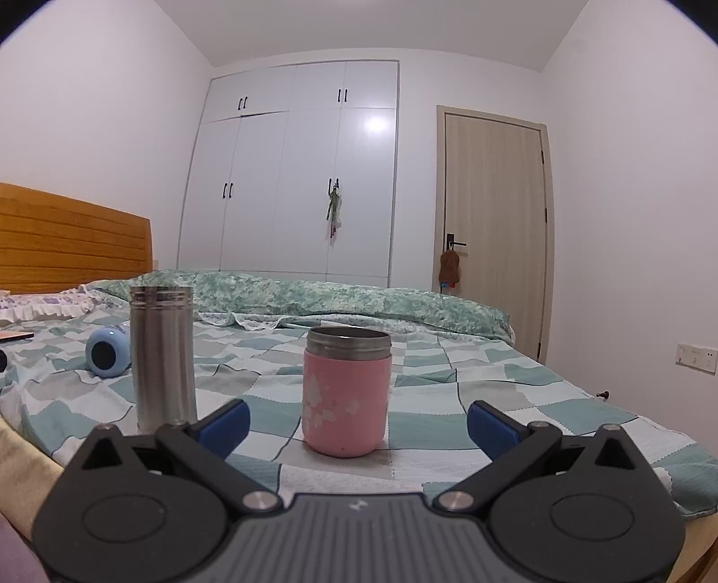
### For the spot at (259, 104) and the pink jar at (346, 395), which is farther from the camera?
spot at (259, 104)

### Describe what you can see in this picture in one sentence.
Beyond my gripper's open fingers, a pink container and a tall silver metal one stand on a bed with a green, white and grey checked cover, in a bedroom with a white wardrobe and a closed wooden door.

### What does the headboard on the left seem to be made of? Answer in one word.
Wood

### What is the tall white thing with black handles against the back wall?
It is a built-in wardrobe with several doors.

